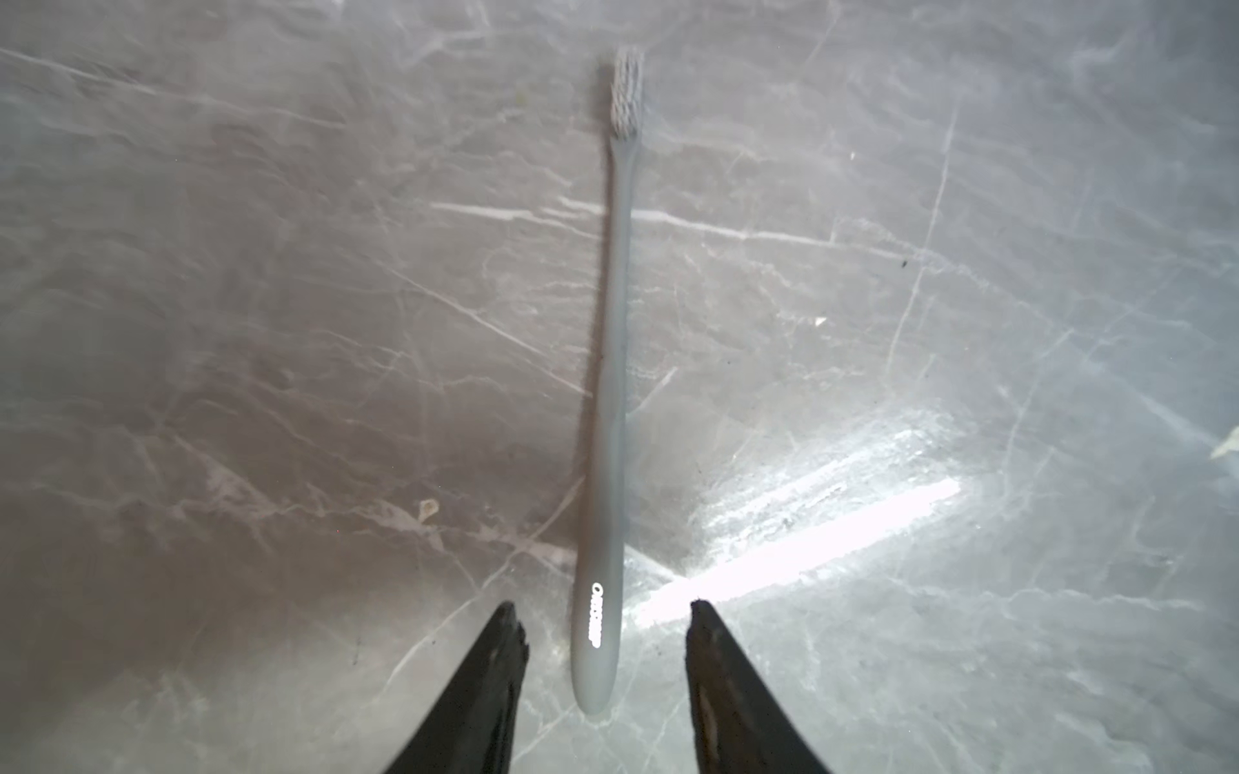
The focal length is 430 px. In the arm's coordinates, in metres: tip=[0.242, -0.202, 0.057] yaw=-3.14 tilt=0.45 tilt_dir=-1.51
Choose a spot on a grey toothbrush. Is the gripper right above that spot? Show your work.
Grey toothbrush: pixel (600, 555)
Going straight down, the gripper lands at: (610, 545)
Error right in the picture ~ -0.003 m
Error up in the picture ~ -0.003 m
Picture right, in the arm's axes = (cos(yaw), sin(yaw)) = (cos(-3.14), sin(-3.14)) = (-1.000, -0.002)
Picture up, in the arm's axes = (-sin(yaw), cos(yaw)) = (0.002, -1.000)
Move = error right * picture right + error up * picture up = -0.003 * (-1.000, -0.002) + (-0.003) * (0.002, -1.000) = (0.003, 0.003) m
New position = tip + move = (0.242, -0.202) + (0.003, 0.003) = (0.245, -0.199) m
Distance to move = sqrt(0.003**2 + 0.003**2) = 0.004 m
Lined up (within 0.02 m)? 0.004 < 0.02, so yes
